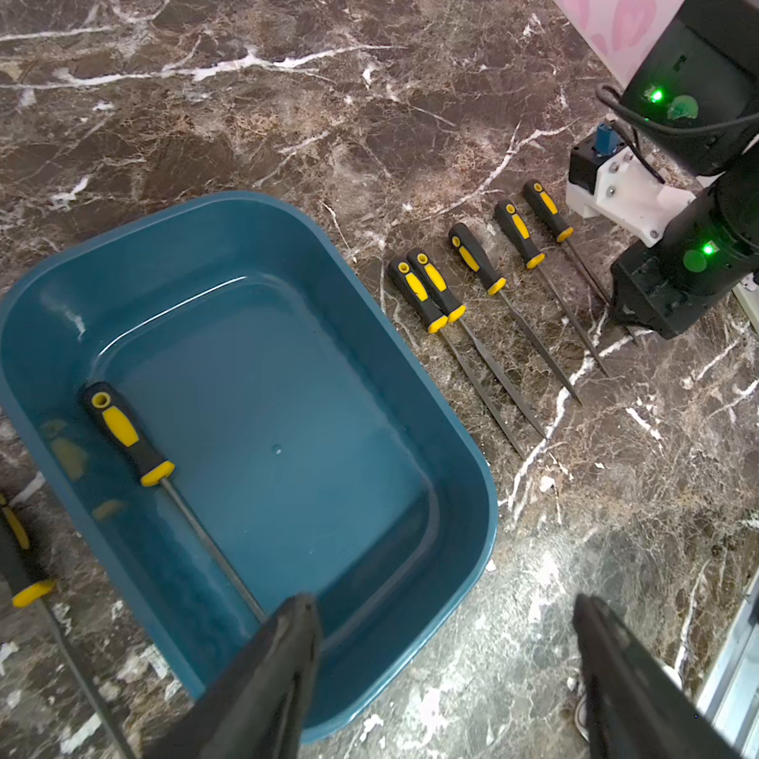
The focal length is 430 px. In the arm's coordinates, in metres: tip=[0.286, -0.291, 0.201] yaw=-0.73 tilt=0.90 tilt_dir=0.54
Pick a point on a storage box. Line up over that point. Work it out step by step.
Storage box: at (41, 309)
Where the gripper would land: (337, 580)
Gap right in the image ≈ -0.157 m
Gap up in the image ≈ 0.117 m
Image right, in the arm's axes = (cos(yaw), sin(yaw)) = (cos(-0.73), sin(-0.73)) = (0.745, -0.667)
Image up, in the arm's axes = (-sin(yaw), cos(yaw)) = (0.667, 0.745)
Move = gap right · image right + gap up · image up = -0.157 · (0.745, -0.667) + 0.117 · (0.667, 0.745) = (-0.039, 0.192) m
Goal = tip + move = (0.286, -0.291) + (-0.039, 0.192) = (0.247, -0.099) m
Distance to move = √((-0.039)² + 0.192²) = 0.196 m
Lined up already (within 0.02 m)? 0.196 ≥ 0.02, so no
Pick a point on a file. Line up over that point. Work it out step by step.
File: at (130, 430)
Where the gripper would land: (337, 580)
Gap right in the image ≈ -0.120 m
Gap up in the image ≈ 0.074 m
Image right, in the arm's axes = (cos(yaw), sin(yaw)) = (cos(-0.73), sin(-0.73)) = (0.745, -0.667)
Image up, in the arm's axes = (-sin(yaw), cos(yaw)) = (0.667, 0.745)
Move = gap right · image right + gap up · image up = -0.120 · (0.745, -0.667) + 0.074 · (0.667, 0.745) = (-0.040, 0.135) m
Goal = tip + move = (0.286, -0.291) + (-0.040, 0.135) = (0.246, -0.156) m
Distance to move = √((-0.040)² + 0.135²) = 0.141 m
Lined up already (within 0.02 m)? 0.141 ≥ 0.02, so no
